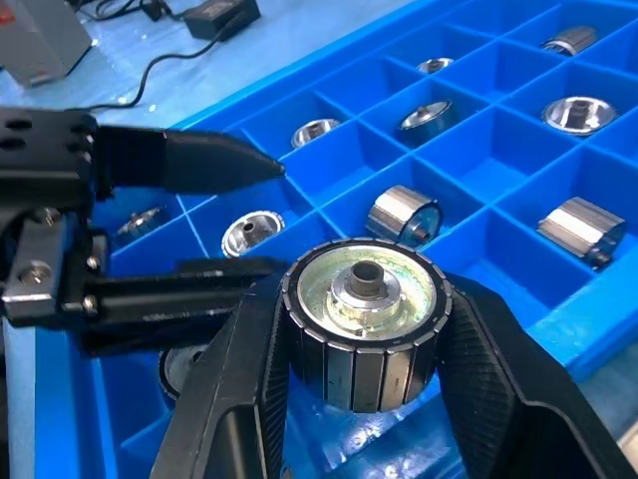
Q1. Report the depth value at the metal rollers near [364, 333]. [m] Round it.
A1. about 0.08 metres

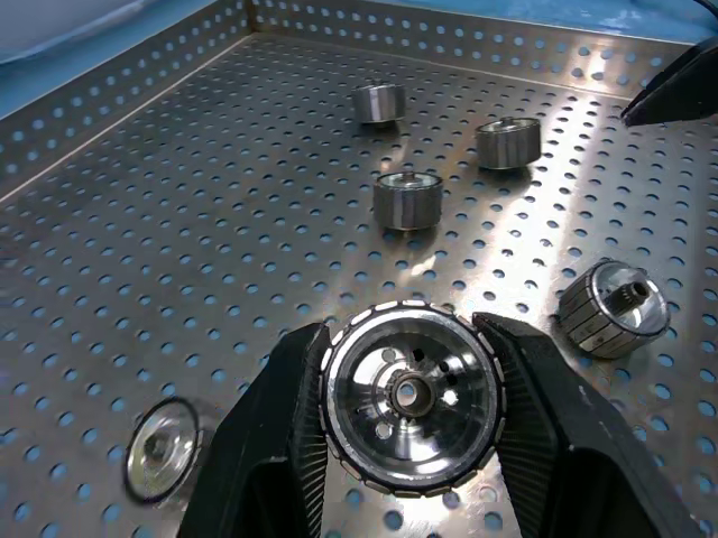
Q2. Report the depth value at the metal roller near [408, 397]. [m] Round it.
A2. about 0.08 metres

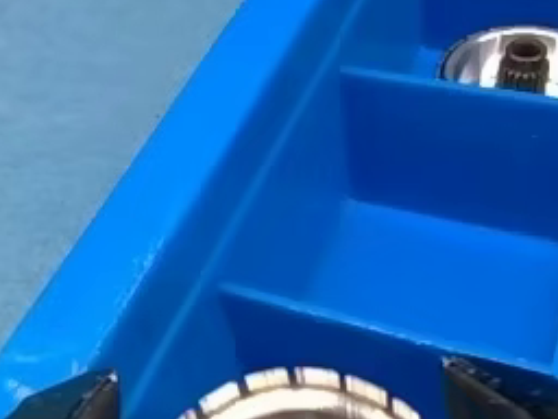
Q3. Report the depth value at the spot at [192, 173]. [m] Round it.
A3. about 0.14 metres

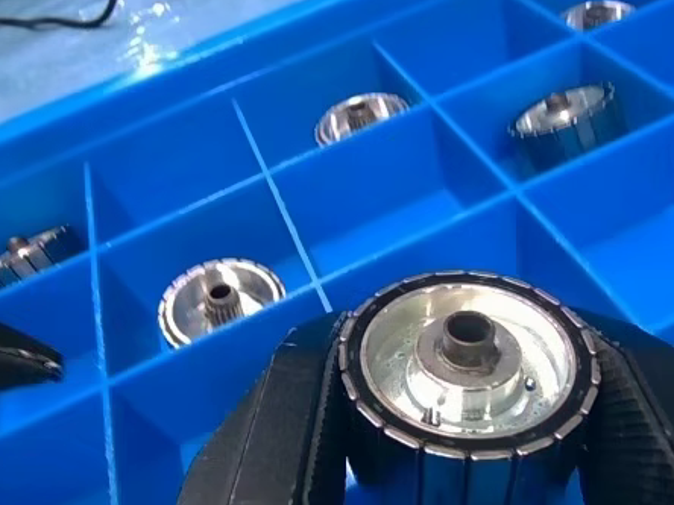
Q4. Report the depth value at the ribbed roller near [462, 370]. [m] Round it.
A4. about 0.08 metres

